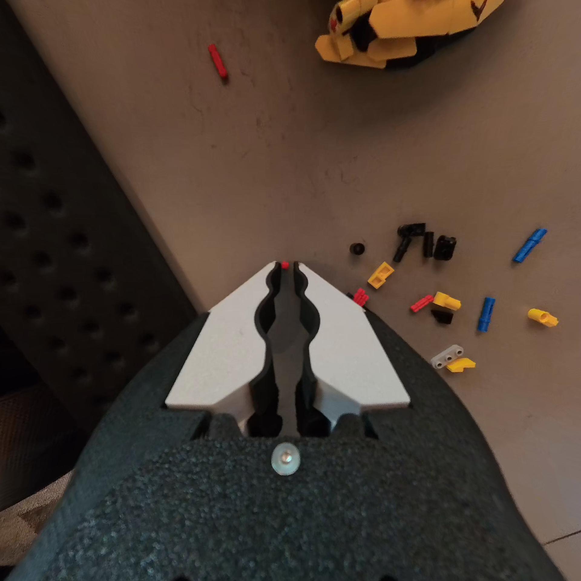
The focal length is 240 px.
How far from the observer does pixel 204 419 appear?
61 mm

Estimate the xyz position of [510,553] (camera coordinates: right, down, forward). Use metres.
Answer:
(0.035, 0.042, 0.039)

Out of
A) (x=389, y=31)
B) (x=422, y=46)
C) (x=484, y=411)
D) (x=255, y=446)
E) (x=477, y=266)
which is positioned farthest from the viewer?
(x=484, y=411)

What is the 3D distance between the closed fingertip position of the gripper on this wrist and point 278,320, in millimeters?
39

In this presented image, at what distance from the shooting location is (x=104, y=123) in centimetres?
13.8

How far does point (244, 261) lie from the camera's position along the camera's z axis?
0.157m

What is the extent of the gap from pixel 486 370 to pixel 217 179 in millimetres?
228

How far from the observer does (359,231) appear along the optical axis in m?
0.155

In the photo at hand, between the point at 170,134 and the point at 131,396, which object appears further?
the point at 170,134

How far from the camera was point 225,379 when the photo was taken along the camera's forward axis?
0.228 ft

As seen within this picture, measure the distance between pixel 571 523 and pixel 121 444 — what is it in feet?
1.198

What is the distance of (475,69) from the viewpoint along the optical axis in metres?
0.138

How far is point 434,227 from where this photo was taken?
0.156m

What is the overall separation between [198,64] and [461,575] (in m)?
0.207

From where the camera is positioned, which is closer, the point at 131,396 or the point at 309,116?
the point at 131,396

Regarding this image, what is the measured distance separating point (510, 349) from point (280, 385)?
0.550ft

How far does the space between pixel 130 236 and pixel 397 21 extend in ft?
0.540

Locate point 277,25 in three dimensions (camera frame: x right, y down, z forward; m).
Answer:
(-0.007, -0.142, 0.131)

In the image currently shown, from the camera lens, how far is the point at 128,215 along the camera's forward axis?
0.141 metres

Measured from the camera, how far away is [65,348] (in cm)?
14.3

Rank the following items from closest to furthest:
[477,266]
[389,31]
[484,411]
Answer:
[389,31], [477,266], [484,411]

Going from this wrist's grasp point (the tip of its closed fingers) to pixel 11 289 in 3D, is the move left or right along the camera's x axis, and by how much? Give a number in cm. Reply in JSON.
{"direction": "left", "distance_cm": 15.3}

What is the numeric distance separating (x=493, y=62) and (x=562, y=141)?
64mm

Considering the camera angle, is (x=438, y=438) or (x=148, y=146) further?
(x=148, y=146)

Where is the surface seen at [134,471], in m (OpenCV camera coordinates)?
(-0.033, 0.038, 0.051)

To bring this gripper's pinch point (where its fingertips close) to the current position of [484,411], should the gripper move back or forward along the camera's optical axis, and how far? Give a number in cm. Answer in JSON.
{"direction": "forward", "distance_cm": 3.4}

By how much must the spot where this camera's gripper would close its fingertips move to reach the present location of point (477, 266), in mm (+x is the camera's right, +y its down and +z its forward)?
(125, -1, 10)
